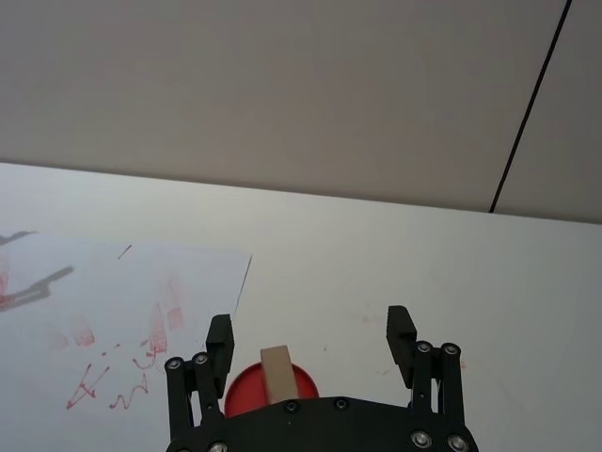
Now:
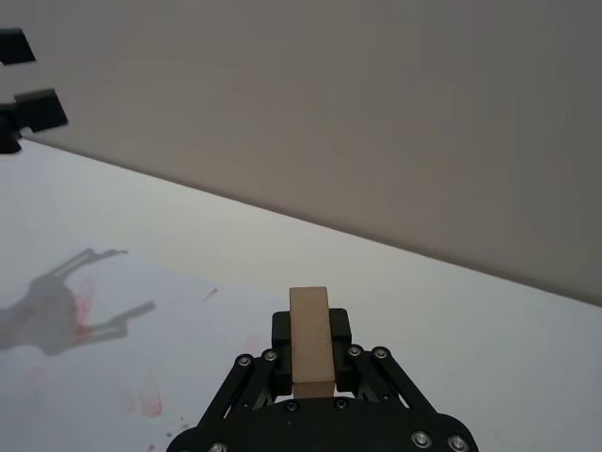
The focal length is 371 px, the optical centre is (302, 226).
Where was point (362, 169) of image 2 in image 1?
[243, 129]
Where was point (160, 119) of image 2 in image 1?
[48, 110]
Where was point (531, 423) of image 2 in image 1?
[390, 290]
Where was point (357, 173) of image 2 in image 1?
[240, 134]
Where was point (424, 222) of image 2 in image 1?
[302, 167]
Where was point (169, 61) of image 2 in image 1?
[47, 53]
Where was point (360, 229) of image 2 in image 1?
[252, 183]
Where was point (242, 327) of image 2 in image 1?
[156, 269]
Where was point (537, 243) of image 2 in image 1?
[388, 169]
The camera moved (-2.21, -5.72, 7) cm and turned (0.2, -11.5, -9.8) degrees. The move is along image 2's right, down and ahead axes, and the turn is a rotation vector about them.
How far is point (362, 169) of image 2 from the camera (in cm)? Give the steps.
Match in image 1: (243, 129)
Lens distortion: small
With the camera's turn undone = (243, 129) rotated by (-0.2, 11.5, 9.8) degrees = (335, 129)
Disparity in y = 129 - 169 = -40 px
Pixels from centre = 129 - 226 = -97 px
Depth = (focal length * move down - pixels from centre * move ahead) / disparity = (371 * (-5.72) - (-97) * 7) / (-40) = (-2122.12 - (-679)) / (-40) = -1443.12 / (-40) = 36.1 cm
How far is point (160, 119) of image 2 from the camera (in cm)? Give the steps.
Match in image 1: (48, 110)
Lens distortion: small
With the camera's turn undone = (48, 110) rotated by (-0.2, 11.5, 9.8) degrees = (165, 91)
Disparity in y = 91 - 119 = -28 px
Pixels from centre = 91 - 226 = -135 px
Depth = (focal length * move down - pixels from centre * move ahead) / disparity = (371 * (-5.72) - (-135) * 7) / (-28) = (-2122.12 - (-945)) / (-28) = -1177.12 / (-28) = 42.0 cm
